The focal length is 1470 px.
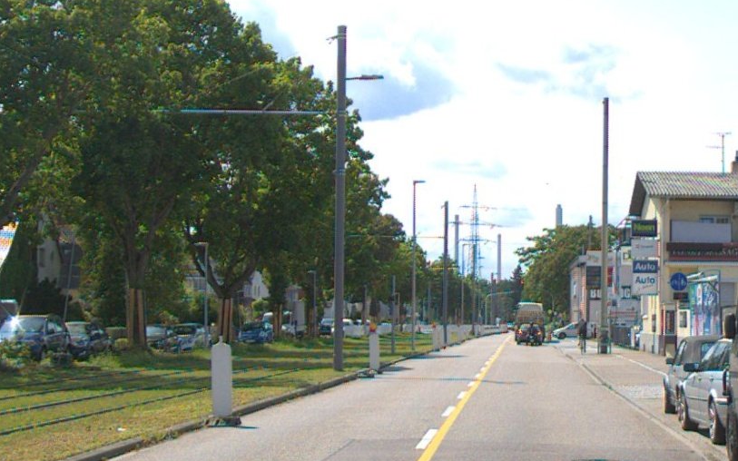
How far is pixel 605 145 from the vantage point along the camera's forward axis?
73.3 metres

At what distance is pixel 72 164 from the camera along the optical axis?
46533mm

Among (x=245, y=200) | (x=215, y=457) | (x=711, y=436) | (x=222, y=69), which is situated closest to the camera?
(x=215, y=457)

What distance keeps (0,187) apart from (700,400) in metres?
22.5

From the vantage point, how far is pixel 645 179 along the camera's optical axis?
7159 cm

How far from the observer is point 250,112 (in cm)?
5536

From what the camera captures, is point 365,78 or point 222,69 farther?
point 222,69

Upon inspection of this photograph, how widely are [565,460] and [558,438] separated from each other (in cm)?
315

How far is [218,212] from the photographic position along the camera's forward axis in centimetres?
7205

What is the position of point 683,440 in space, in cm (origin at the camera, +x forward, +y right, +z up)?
(1994, 435, -277)

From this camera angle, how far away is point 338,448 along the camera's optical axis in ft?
56.5

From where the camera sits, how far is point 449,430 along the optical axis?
66.0 ft

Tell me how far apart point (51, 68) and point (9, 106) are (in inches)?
58.3

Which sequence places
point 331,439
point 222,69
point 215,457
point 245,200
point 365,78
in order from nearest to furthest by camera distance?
point 215,457, point 331,439, point 365,78, point 222,69, point 245,200

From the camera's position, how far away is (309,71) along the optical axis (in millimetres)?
72834

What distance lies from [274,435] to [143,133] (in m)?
35.5

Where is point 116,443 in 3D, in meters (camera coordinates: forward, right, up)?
(17.65, -2.97, -2.40)

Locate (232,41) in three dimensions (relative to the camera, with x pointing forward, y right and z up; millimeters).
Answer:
(57590, -5144, 6891)

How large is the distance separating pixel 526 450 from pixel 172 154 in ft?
134

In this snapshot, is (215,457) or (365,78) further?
(365,78)

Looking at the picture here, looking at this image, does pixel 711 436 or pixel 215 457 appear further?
pixel 711 436

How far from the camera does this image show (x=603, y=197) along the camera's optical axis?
73216mm

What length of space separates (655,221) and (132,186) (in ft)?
86.8
